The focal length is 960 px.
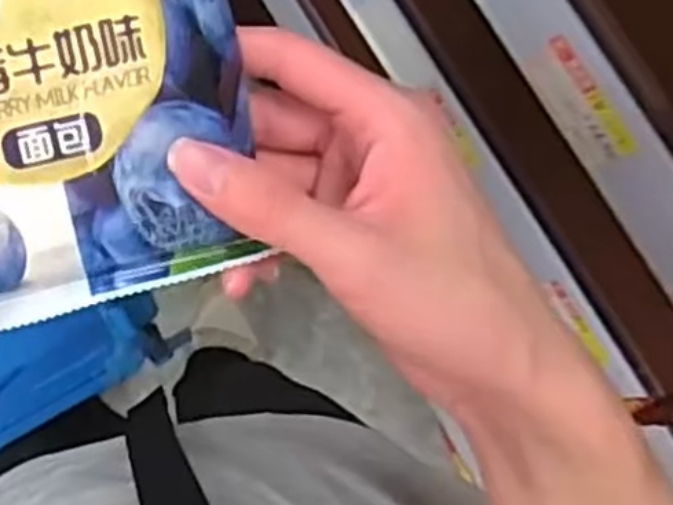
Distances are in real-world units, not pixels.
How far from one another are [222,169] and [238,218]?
16 mm

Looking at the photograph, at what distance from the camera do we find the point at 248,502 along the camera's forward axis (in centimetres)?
47.9

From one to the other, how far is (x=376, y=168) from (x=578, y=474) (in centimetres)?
11.7

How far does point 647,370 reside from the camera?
713 millimetres

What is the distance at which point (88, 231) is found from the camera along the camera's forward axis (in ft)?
0.95

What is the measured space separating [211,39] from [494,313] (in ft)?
0.39

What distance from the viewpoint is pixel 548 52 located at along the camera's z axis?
49.4 cm

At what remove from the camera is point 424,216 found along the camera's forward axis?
31.2 cm

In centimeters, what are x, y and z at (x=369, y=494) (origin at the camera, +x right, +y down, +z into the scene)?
(1.2, 12.1, 51.6)

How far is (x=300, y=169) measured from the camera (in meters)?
0.34

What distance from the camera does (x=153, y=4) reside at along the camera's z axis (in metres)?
0.28

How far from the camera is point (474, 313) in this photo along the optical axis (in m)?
0.31

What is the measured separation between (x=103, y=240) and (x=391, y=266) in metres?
0.09

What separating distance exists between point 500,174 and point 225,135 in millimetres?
422

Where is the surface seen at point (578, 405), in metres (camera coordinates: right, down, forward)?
(0.070, 0.045, 0.327)

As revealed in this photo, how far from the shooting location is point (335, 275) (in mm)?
304

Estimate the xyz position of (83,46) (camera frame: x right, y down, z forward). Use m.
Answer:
(-0.073, -0.061, 0.270)
